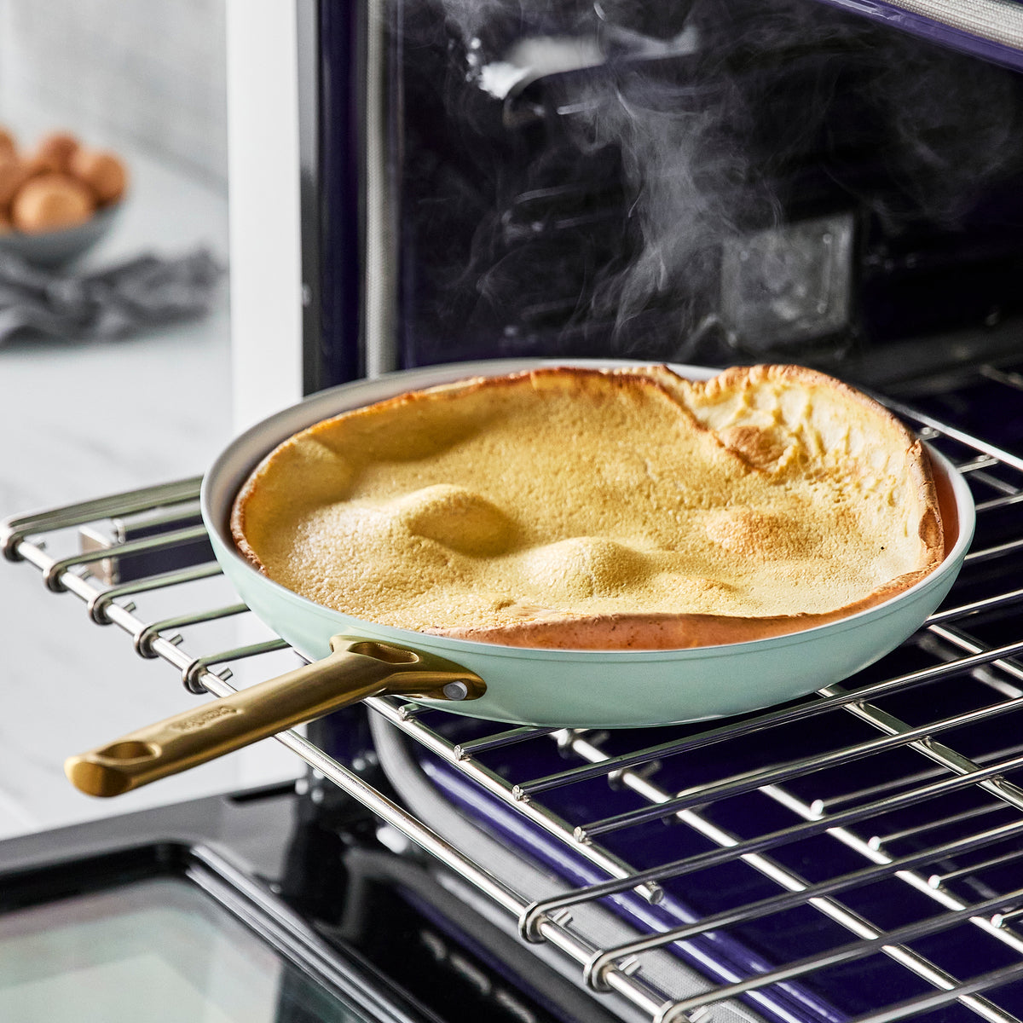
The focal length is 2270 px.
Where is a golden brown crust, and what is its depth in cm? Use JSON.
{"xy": [589, 530], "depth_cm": 85.1}
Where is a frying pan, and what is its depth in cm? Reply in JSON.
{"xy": [494, 666], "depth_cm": 72.7}
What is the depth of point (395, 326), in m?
1.007
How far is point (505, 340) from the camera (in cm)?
103.2
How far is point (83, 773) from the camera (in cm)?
65.9
